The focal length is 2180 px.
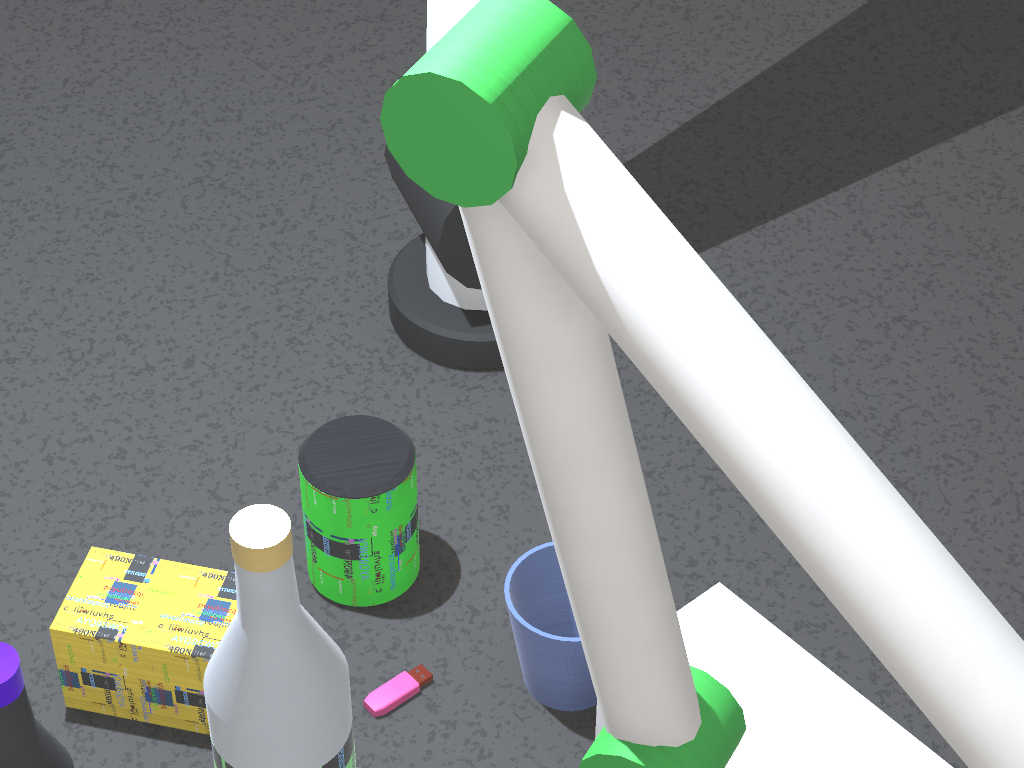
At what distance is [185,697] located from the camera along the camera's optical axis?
1.323 metres

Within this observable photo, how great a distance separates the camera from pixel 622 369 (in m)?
1.591

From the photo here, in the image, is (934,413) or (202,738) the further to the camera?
(934,413)

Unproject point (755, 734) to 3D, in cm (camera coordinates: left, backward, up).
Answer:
(-14.0, -125.4, -20.2)

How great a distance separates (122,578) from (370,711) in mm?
174

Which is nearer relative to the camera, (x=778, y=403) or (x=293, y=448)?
(x=778, y=403)

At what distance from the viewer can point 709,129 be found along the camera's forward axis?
1.808 metres

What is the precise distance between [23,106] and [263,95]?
20.0cm

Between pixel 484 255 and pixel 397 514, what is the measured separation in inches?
19.00

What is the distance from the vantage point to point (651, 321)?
2.789 ft

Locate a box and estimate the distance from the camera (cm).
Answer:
(141,637), 130.3 cm

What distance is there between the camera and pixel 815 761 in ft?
4.070

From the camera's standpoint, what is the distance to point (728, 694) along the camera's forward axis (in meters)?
1.101

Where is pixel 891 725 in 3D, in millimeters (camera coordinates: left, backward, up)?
(-219, -1260, -197)

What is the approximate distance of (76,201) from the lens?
5.689ft

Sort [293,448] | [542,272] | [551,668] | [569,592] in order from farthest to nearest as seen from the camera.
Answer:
[293,448]
[551,668]
[569,592]
[542,272]

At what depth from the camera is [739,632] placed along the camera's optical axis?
4.301ft

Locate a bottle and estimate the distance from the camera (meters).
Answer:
(275, 663), 1.098 meters

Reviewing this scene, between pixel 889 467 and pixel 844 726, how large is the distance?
30.2 cm
